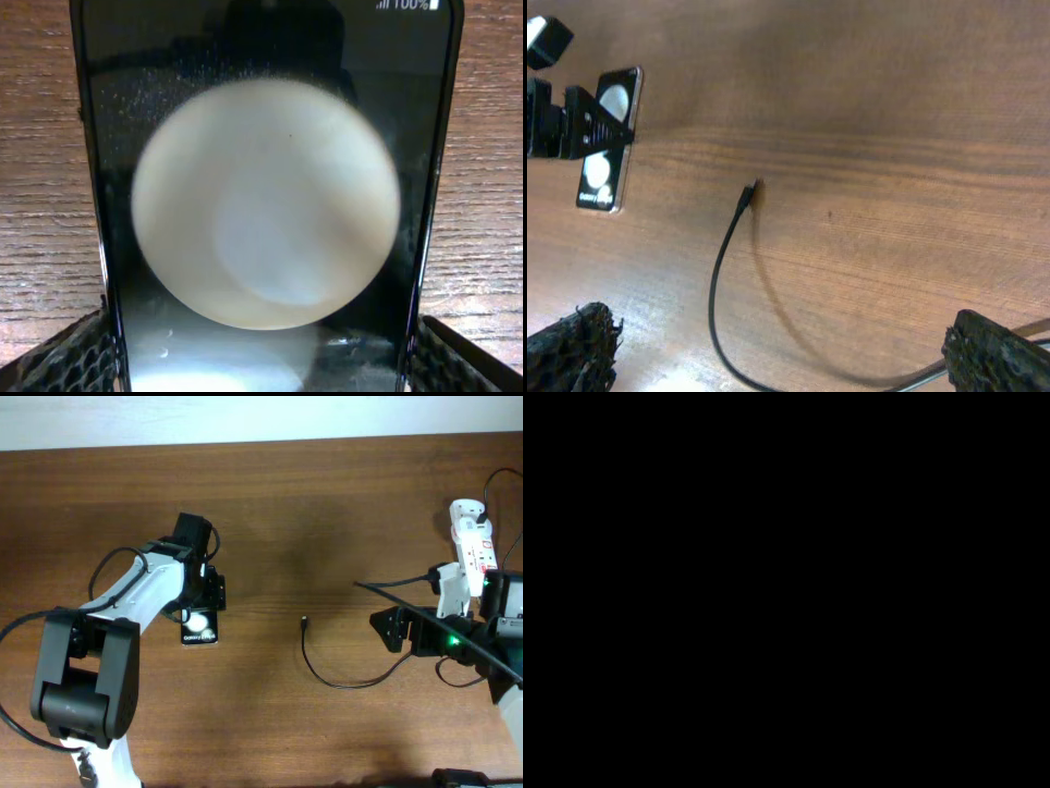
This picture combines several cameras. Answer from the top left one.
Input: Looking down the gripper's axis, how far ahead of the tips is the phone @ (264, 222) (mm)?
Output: 5 millimeters from the fingertips.
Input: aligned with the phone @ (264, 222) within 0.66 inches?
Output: No
